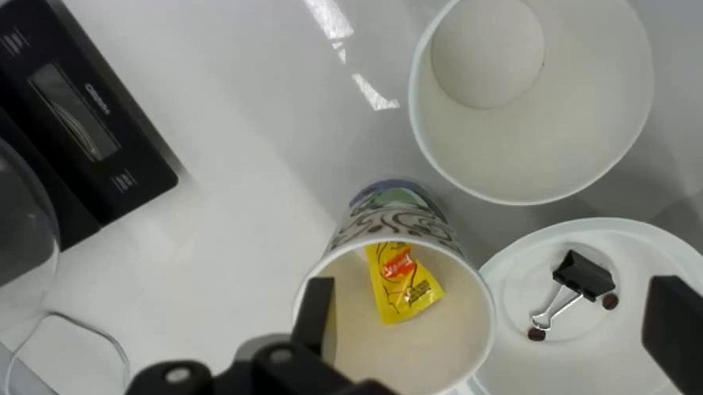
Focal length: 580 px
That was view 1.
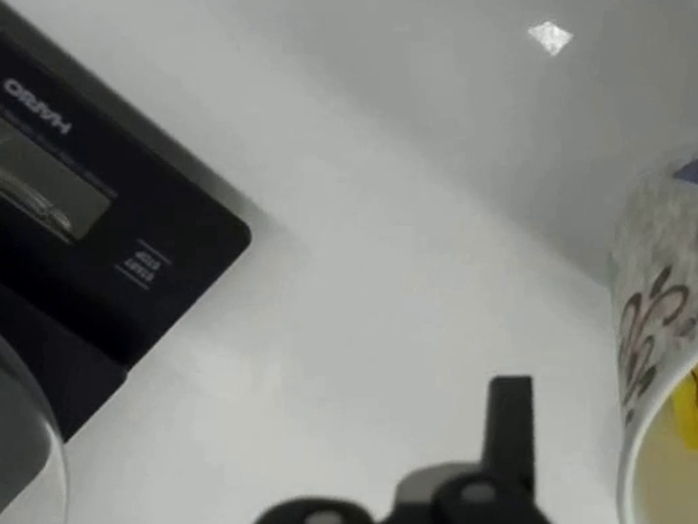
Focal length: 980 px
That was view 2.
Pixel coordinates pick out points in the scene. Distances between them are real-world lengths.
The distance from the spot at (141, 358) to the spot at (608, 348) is 13.5 cm.
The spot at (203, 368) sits 30.7 cm from the camera.
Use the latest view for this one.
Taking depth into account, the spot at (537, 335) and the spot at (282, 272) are 7.7 cm apart.
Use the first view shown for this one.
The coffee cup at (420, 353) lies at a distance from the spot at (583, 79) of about 14.8 cm.
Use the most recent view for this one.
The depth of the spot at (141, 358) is 28.8 cm.
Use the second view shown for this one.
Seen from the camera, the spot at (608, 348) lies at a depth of 29.1 cm.
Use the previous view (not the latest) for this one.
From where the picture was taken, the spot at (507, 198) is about 22.2 cm away.
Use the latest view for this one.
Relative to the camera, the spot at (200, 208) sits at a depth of 26.7 cm.
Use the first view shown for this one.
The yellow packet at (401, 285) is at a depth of 30.8 cm.
